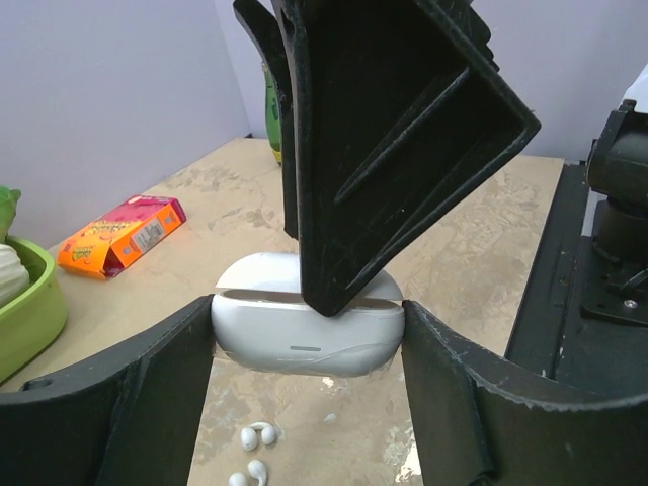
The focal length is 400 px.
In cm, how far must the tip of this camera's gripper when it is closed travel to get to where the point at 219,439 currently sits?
23.4

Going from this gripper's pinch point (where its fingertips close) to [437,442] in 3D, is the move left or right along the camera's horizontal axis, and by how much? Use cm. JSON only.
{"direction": "right", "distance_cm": 3.6}

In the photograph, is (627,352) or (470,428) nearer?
(470,428)

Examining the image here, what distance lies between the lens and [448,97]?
0.10m

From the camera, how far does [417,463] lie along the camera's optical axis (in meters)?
0.28

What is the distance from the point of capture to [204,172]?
804 millimetres

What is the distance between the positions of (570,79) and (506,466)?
668 millimetres

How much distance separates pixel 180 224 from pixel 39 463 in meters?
0.61

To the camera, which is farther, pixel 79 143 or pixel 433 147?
pixel 79 143

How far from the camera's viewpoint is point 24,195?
614 mm

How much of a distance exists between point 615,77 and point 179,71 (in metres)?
0.76

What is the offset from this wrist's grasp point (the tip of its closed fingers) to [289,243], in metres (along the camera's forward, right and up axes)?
(0.392, -0.048, 0.028)

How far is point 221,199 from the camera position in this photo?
686 mm

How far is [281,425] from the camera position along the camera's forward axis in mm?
322

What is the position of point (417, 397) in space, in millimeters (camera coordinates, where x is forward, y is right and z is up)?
(122, 27, -47)

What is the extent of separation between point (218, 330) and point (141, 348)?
0.123 ft

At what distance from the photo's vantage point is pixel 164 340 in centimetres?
10.1

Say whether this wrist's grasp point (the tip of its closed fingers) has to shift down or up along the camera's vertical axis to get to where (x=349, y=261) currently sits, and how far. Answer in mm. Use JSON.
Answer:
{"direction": "up", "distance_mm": 20}

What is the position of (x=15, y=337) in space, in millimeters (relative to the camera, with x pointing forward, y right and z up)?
(407, -328, -95)

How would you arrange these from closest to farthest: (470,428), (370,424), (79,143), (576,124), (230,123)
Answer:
(470,428) → (370,424) → (576,124) → (79,143) → (230,123)

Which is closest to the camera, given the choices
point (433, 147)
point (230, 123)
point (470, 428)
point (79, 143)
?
point (470, 428)

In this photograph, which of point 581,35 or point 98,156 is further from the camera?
point 98,156

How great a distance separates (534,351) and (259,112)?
2.671 ft

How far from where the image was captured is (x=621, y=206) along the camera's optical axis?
36.6cm

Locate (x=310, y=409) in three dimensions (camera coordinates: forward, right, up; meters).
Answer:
(0.330, -0.017, -0.137)

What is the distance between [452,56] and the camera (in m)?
0.09

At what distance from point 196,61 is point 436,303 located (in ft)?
2.38
